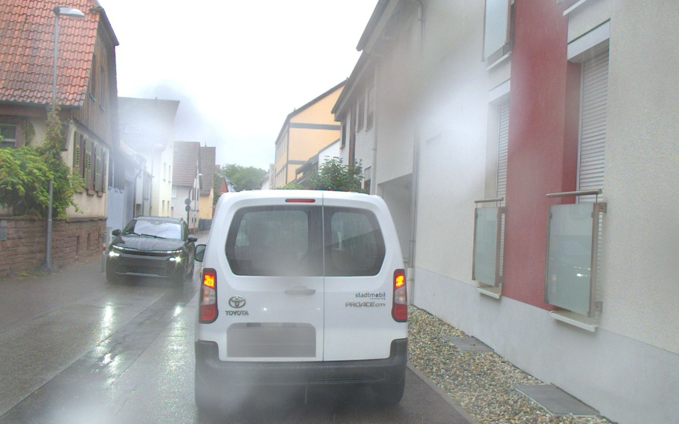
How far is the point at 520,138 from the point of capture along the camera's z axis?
8195 millimetres

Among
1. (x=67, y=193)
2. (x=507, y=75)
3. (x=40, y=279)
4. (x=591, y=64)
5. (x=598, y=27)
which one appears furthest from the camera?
(x=67, y=193)

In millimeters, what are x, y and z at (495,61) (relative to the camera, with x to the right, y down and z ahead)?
(2111, -1941, 9439)

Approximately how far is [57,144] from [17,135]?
201cm

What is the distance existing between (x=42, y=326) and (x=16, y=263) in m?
7.24

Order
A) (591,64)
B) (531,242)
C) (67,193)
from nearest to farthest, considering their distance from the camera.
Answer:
(591,64), (531,242), (67,193)

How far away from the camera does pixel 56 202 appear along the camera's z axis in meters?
17.9

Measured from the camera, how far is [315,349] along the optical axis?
5437 mm

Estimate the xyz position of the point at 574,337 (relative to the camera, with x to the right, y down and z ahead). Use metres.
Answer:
(2.23, 1.13, 6.57)

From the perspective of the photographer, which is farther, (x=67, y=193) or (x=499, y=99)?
(x=67, y=193)

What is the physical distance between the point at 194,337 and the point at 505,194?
5.28m

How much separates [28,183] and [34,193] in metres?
0.55

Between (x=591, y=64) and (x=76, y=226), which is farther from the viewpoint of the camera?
(x=76, y=226)

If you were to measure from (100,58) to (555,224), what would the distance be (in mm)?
20124

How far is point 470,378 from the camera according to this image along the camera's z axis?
7.56m

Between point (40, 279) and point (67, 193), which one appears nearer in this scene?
point (40, 279)

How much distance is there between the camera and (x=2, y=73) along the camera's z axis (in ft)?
62.7

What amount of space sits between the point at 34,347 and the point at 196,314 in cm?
399

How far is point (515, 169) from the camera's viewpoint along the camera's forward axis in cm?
829

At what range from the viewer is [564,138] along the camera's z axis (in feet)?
23.0

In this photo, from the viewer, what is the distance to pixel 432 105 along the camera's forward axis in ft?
43.6

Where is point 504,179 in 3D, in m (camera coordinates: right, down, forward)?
(2.19, -0.41, 9.21)

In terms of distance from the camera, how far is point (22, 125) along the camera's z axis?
1866 cm
